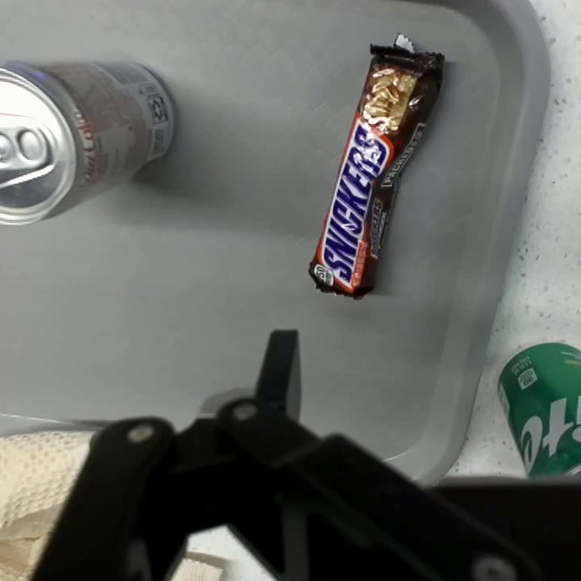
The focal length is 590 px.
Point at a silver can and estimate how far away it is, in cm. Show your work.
Location: (39, 130)
Edge pixels: (47, 64), (47, 215)
Size in the image = 215 − 64 = 151 px
Real size ≈ 5.4 cm
Depth = focal length × real size ÷ size in the image = 590 × 5.4 ÷ 151 = 21.1 cm
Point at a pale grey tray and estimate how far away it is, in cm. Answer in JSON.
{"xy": [93, 315], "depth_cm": 34.5}
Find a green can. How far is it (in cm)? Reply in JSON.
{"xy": [573, 426], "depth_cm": 26.6}
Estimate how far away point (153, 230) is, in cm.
32.3
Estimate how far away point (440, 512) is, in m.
0.078
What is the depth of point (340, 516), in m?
0.083
